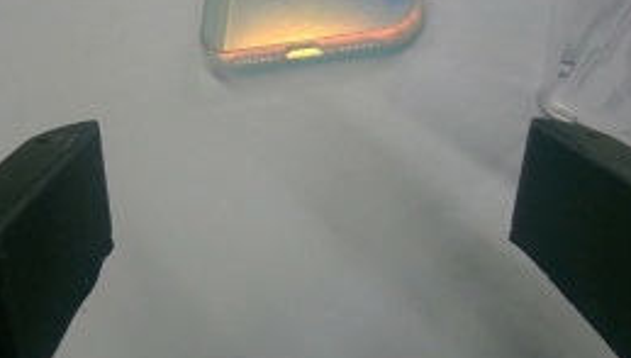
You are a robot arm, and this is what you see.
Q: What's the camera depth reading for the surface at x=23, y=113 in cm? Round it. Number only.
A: 20
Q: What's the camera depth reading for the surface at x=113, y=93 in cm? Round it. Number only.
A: 19
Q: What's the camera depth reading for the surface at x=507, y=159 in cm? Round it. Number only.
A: 14
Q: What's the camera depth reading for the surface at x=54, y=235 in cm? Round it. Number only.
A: 8
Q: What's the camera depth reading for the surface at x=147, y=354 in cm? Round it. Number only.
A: 15
